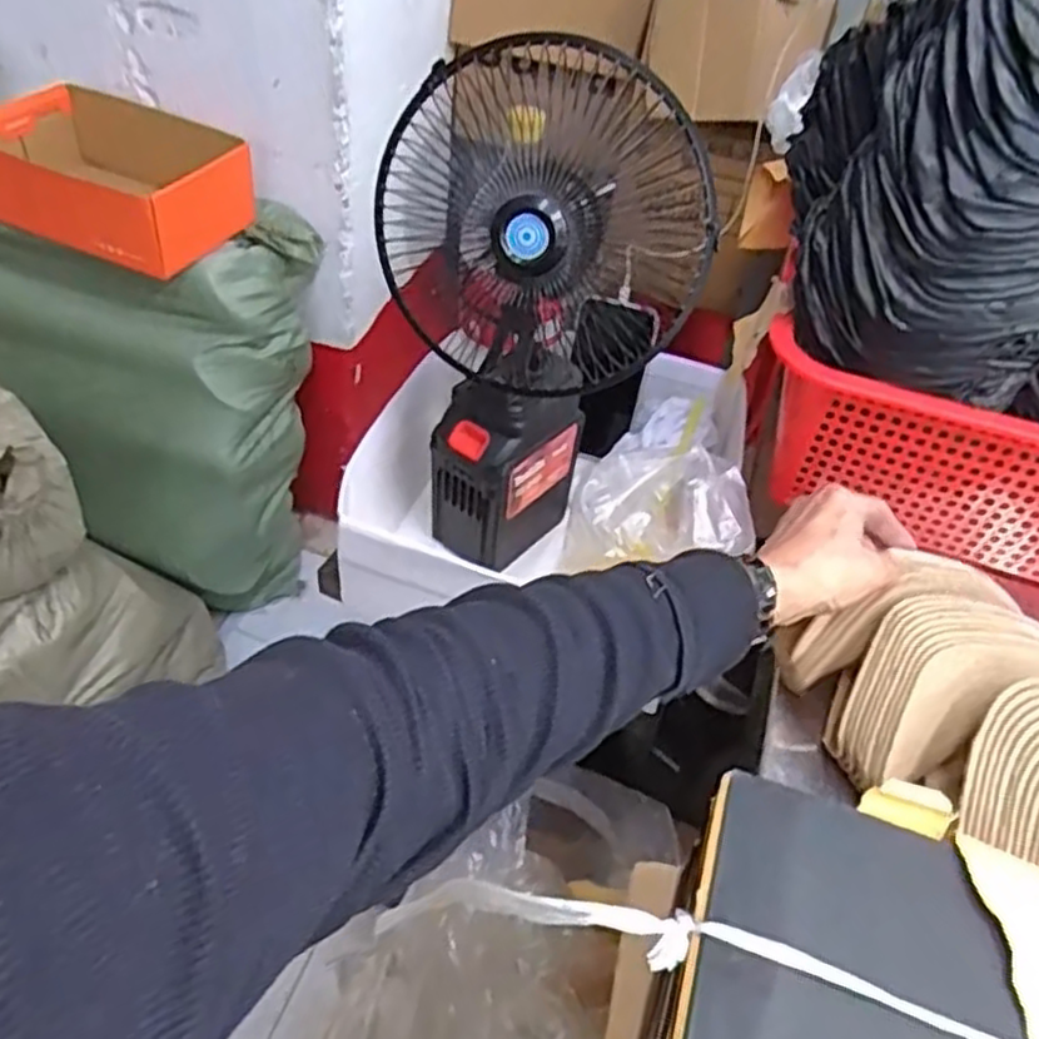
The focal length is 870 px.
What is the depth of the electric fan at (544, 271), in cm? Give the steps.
Edge pixels: (462, 50), (554, 528)
True span ≈ 34.6 cm
Apparent span = sqrt((554 - 462)^2 + (528 - 50)^2) = 487 px
Depth = focal length * true span / apparent span = 870 * 34.6 / 487 = 61.8 cm
